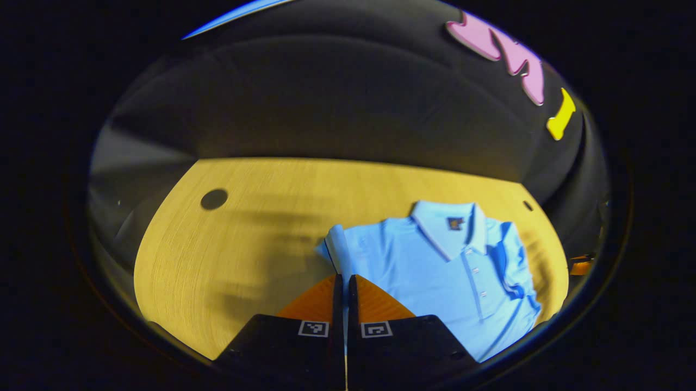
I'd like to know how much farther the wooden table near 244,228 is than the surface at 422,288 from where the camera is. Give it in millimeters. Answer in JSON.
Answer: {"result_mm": 30}
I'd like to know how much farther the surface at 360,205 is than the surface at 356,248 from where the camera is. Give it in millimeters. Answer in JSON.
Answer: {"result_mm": 59}
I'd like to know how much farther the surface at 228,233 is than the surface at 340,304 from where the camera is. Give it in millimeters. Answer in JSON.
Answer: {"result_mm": 104}
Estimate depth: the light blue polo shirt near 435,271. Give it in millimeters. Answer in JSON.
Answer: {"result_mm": 190}
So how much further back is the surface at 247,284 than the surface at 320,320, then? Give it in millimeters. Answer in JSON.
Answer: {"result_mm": 81}
